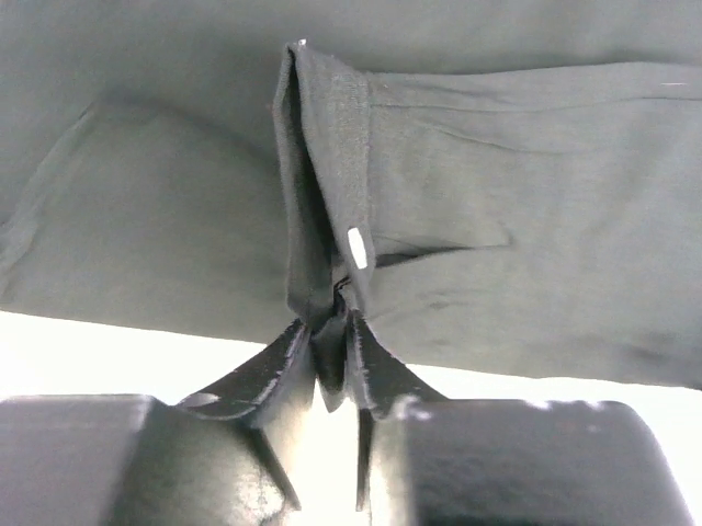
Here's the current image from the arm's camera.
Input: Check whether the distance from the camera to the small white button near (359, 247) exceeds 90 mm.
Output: yes
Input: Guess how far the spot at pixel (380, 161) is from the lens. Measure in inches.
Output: 7.8 in.
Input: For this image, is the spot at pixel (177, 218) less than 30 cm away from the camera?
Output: yes
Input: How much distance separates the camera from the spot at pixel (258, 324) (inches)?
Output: About 9.1 in from the camera.
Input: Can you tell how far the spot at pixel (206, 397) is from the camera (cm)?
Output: Looks like 7.4 cm.
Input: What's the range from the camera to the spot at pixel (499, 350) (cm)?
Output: About 30.1 cm from the camera.
